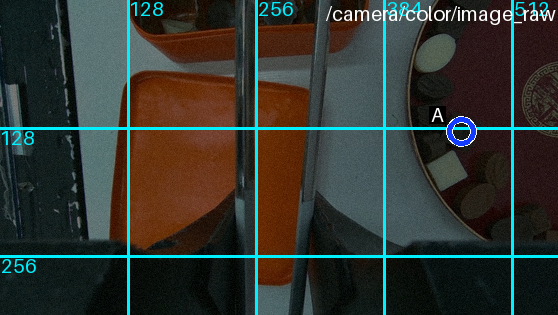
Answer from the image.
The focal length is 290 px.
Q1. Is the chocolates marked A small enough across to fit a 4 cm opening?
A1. yep

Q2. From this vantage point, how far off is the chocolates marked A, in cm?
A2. 24.7 cm

